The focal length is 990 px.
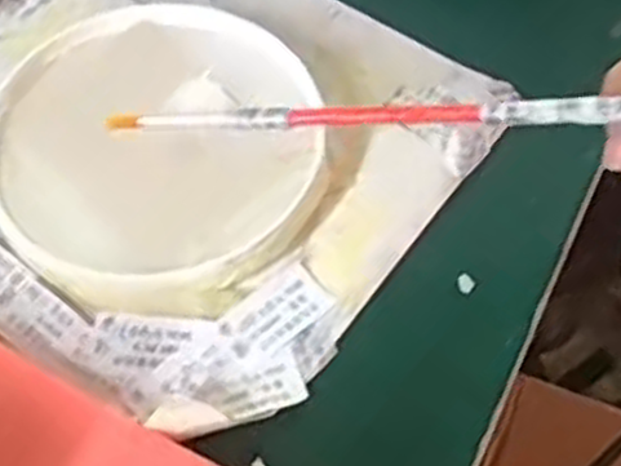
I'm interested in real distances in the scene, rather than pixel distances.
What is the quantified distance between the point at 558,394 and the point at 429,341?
18.66 inches

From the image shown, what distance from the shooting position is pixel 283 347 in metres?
0.326

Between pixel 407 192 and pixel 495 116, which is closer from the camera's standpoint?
pixel 495 116

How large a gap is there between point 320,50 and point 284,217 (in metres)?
0.091

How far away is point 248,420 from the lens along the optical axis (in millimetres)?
311

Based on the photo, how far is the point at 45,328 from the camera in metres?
0.330

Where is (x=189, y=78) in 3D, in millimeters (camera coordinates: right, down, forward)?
(-46, -59, 371)

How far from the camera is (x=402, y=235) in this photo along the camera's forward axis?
13.69 inches

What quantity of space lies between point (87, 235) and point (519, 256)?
5.84 inches

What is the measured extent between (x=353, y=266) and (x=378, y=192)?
1.27 inches

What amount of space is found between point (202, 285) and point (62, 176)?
6.8 centimetres

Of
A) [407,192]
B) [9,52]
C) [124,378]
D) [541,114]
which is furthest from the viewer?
[9,52]

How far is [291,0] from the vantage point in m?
0.407

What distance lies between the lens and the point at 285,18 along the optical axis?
0.402 m

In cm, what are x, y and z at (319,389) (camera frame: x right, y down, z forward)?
(0.3, 5.0, 31.9)

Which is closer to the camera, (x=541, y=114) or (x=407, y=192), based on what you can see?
(x=541, y=114)

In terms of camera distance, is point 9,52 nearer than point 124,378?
No

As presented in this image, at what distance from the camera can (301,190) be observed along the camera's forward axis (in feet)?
1.117

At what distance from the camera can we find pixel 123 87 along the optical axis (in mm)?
371

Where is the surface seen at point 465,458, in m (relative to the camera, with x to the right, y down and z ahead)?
(0.048, 0.070, 0.309)

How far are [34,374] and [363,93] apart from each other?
0.162m

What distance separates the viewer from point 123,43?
379mm

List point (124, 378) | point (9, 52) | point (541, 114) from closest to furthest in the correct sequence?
point (541, 114) → point (124, 378) → point (9, 52)
